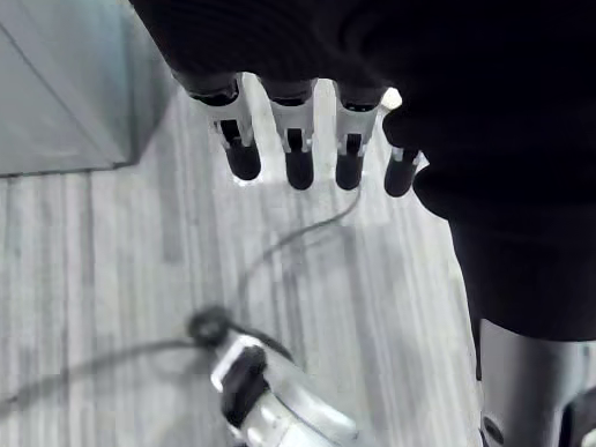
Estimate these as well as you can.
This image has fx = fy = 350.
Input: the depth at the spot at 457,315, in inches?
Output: around 27.2 in
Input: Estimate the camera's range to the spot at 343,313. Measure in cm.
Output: around 66.0 cm
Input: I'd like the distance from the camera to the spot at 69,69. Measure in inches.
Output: around 18.9 in
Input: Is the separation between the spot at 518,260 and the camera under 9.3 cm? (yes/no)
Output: yes
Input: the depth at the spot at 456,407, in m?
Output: around 0.641 m
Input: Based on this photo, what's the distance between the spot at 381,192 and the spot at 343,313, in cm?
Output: around 26.9 cm
